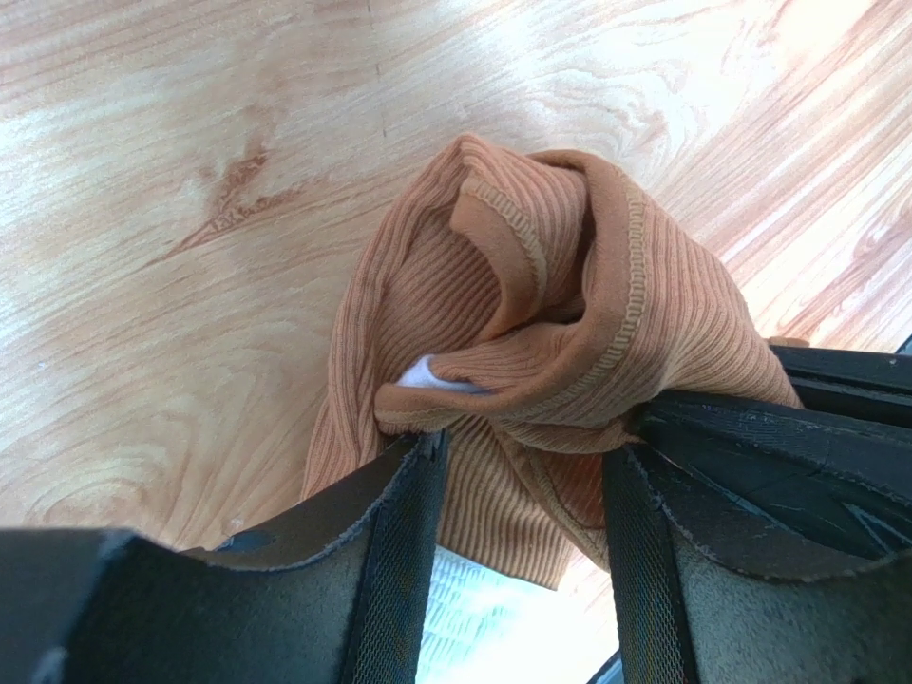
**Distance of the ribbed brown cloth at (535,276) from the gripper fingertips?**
0.05 meters

